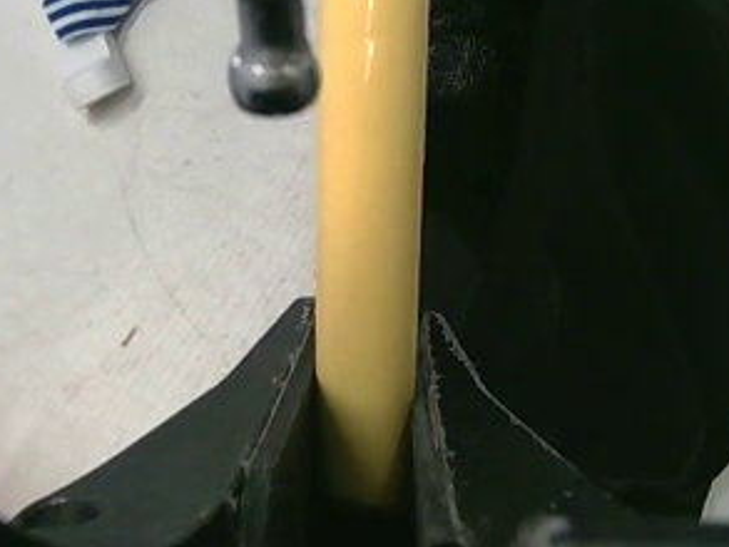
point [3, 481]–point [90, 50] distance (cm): 21.8
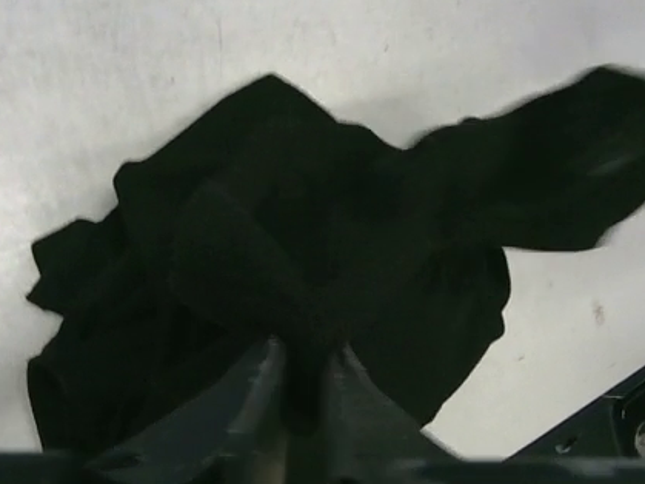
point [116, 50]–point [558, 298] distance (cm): 32.0
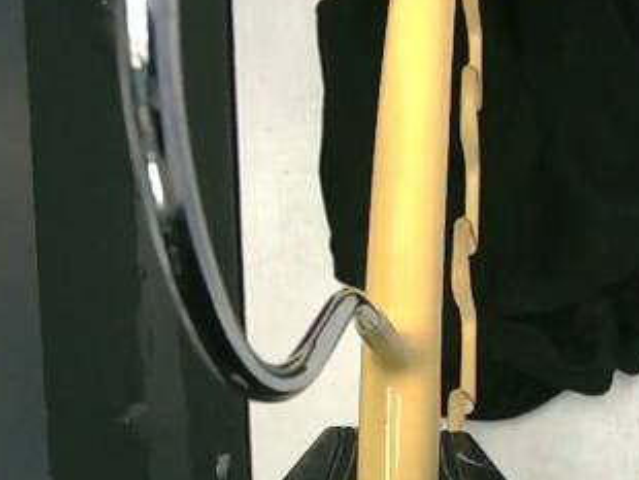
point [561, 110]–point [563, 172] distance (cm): 2.5
